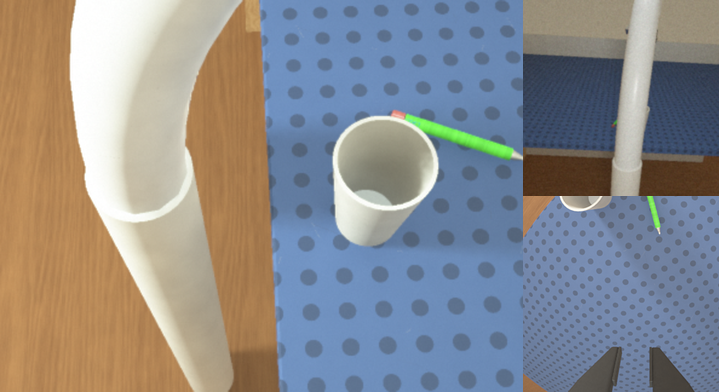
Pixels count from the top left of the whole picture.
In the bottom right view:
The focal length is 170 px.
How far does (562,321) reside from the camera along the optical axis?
44.7 cm

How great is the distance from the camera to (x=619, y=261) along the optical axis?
355mm

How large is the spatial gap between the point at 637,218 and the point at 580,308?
25.7cm

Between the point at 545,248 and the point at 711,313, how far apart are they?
444 mm

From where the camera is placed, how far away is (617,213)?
1.028 feet

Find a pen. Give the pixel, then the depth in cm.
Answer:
(654, 213), 29.3 cm

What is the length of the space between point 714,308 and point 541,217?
18.88 inches

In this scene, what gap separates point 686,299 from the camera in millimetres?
371

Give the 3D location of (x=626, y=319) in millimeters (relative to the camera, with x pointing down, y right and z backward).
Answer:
(64, 14, -415)

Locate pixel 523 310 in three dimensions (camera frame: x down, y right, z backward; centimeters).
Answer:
(5.1, -30.5, -45.6)

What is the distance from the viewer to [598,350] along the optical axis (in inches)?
18.72

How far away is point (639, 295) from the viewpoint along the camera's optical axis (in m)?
0.383

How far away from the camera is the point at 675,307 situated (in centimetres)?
38.3

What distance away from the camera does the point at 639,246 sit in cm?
33.6
